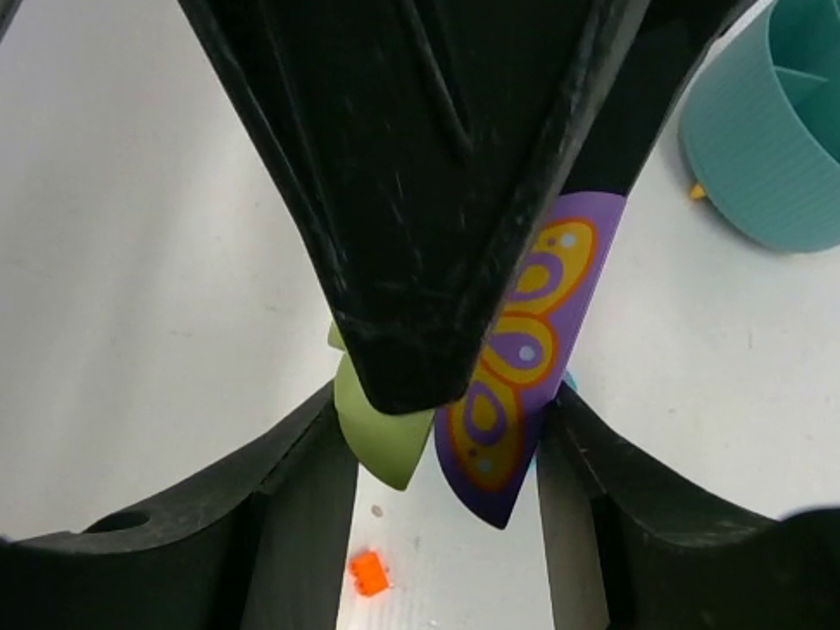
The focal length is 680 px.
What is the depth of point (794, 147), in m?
0.365
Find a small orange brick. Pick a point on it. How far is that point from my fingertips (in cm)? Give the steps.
Where the fingertips would meet: pixel (448, 391), depth ≈ 14.9 cm
Small orange brick: pixel (368, 567), depth ≈ 28.2 cm
Ahead = object depth - fingertip depth = 28.2 - 14.9 = 13.3 cm
Right of the fingertips ≈ -3.8 cm
Down from the fingertips ≈ 9.0 cm
Straight-line distance = √(ahead² + right² + down²) = √(13.3² + (-3.8)² + 9.0²) = 16.5 cm
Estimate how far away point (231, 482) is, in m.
0.089
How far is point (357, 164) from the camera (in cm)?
8.2
